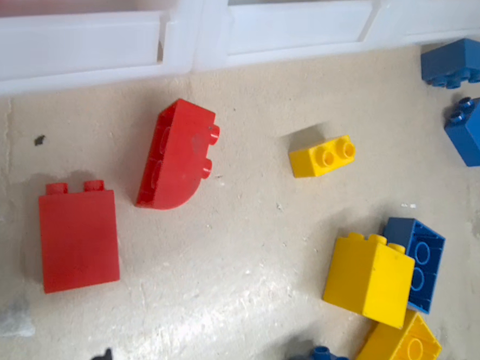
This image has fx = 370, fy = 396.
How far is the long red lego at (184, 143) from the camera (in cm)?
15.4
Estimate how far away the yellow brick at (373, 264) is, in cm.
19.0
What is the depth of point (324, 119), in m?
0.23
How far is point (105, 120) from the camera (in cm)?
18.0
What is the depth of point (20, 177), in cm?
16.3
